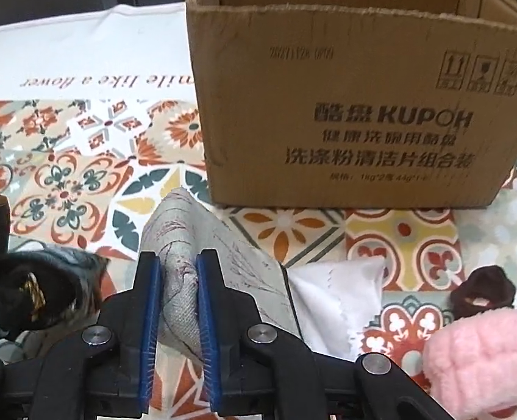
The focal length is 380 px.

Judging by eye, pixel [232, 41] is 6.8 in from the camera.
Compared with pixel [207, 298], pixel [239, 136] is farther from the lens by 5.0 in.
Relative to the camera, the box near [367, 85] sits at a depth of 7.5 in.
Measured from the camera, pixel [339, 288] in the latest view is 8.3 in away.
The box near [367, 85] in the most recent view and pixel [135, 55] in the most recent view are 14.2 in apart.
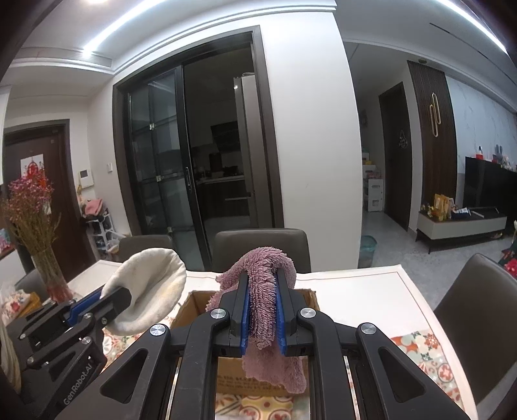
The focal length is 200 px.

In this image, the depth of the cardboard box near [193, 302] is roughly 13.7 in.
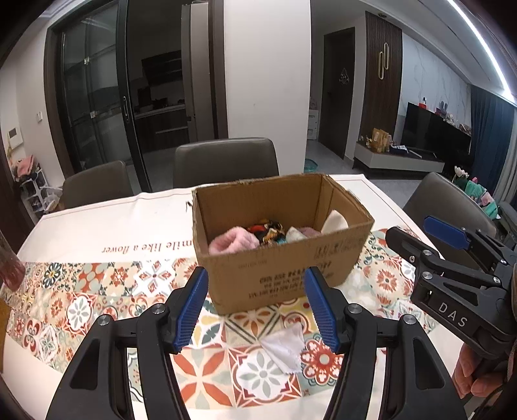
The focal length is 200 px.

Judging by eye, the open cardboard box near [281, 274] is 9.7 in from the camera.
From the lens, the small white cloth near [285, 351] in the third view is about 8.8 in away.
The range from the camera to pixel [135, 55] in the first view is 17.5 in.
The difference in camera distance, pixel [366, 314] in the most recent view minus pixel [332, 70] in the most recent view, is -91.6 in.
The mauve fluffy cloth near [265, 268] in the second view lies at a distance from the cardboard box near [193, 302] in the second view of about 11.9 in.
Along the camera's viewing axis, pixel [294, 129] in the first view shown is 8.5 in out.
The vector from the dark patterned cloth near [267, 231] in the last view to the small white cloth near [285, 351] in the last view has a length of 7.8 in.
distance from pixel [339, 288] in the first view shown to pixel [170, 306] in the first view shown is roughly 4.9 in
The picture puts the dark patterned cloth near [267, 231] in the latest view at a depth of 13.5 in.
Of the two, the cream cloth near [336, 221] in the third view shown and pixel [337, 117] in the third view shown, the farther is pixel [337, 117] in the third view shown.
